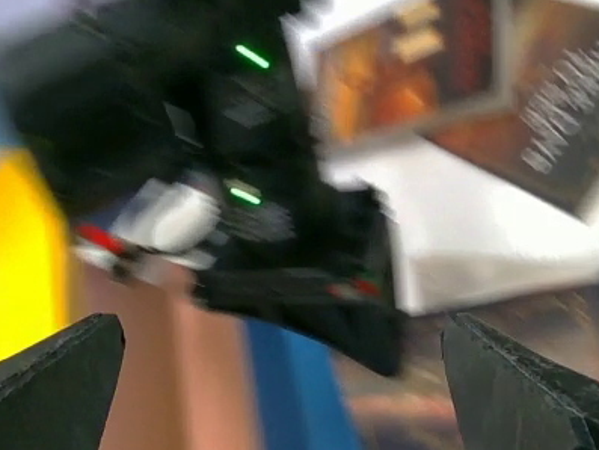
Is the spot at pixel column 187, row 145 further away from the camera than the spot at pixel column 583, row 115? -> No.
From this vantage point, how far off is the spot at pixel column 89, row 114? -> From where the picture was taken, the spot at pixel column 89, row 114 is about 21.9 centimetres away.
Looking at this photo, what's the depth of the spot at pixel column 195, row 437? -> The range from the camera to the spot at pixel column 195, row 437 is 39.8 centimetres.
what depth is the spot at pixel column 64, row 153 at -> The spot at pixel column 64, row 153 is at a depth of 22.1 centimetres.
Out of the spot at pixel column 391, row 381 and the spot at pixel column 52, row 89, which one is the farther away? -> Of the two, the spot at pixel column 391, row 381 and the spot at pixel column 52, row 89, the farther is the spot at pixel column 391, row 381.
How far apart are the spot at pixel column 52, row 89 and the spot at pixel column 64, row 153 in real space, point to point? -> The 3D distance between the spot at pixel column 52, row 89 and the spot at pixel column 64, row 153 comes to 2.3 centimetres.
